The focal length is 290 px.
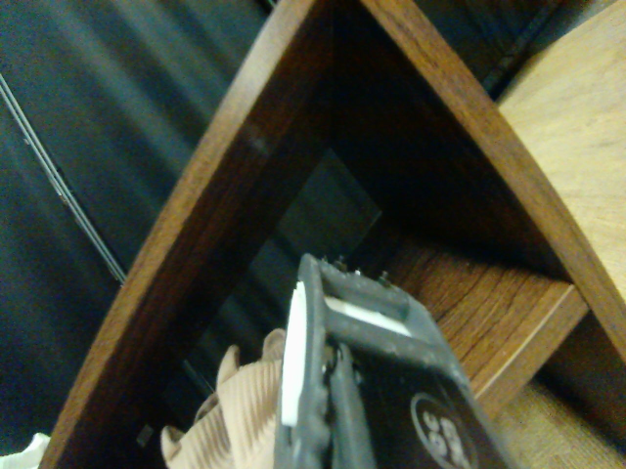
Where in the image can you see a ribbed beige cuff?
(240, 421)

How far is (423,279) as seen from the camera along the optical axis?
0.24m
